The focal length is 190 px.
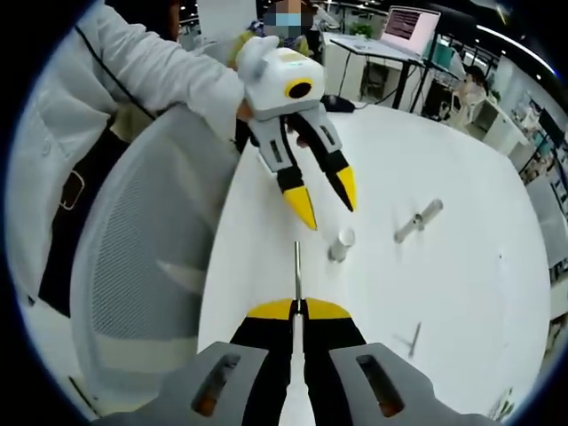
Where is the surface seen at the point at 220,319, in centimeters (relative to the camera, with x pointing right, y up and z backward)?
(-9.2, -13.3, -20.2)

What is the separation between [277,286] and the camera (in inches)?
8.88

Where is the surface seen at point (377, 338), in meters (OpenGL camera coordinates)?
(0.108, -0.156, -0.184)

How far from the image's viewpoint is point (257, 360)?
4.6 centimetres

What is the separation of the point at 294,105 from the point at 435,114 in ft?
7.87

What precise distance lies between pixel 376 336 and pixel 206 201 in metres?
0.33

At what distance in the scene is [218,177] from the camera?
32.0 cm

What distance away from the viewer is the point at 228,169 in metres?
0.33

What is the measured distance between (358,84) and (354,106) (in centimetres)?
152.9

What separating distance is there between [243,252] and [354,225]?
16.3 centimetres

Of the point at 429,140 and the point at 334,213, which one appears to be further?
the point at 429,140

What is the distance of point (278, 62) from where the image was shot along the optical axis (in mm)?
117

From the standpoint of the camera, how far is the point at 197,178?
0.932ft

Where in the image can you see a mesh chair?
(152, 267)

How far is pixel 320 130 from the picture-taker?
18.8 centimetres

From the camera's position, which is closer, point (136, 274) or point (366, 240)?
point (136, 274)

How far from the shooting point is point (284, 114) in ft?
0.58
